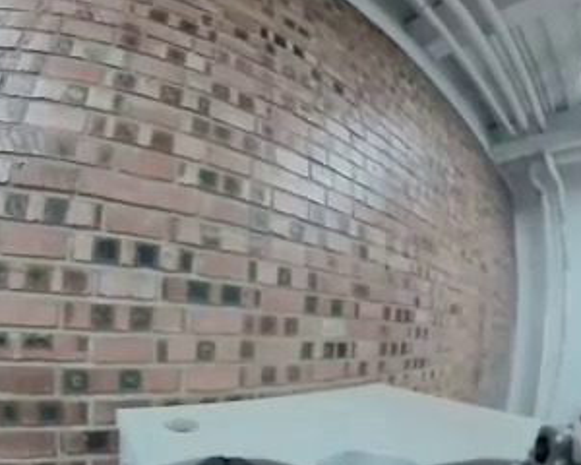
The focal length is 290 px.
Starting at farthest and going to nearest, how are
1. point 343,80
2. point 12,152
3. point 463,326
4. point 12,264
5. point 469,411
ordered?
point 463,326
point 343,80
point 469,411
point 12,152
point 12,264

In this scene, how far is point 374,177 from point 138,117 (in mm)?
712

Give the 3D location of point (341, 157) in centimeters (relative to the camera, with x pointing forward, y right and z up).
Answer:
(87.6, 14.7, 21.2)

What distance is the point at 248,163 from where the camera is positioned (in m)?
0.652

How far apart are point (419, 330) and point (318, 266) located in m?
0.575

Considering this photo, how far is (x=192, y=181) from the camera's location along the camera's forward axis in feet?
1.817

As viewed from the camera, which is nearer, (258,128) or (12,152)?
(12,152)

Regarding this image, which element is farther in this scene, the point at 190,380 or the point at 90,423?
the point at 190,380

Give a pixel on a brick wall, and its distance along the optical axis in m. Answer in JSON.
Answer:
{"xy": [159, 175], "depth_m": 0.512}

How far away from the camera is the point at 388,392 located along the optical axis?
0.717 metres

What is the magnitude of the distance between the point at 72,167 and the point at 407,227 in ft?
3.315

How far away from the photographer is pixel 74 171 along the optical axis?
41.2 cm

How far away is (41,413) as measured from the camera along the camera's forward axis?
0.282 meters

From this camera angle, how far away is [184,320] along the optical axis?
48.4 centimetres

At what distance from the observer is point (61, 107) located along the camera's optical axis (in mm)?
416

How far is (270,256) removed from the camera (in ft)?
2.098

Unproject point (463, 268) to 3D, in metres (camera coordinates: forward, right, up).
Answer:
(1.426, 0.863, -0.139)

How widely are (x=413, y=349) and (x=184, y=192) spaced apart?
36.58 inches
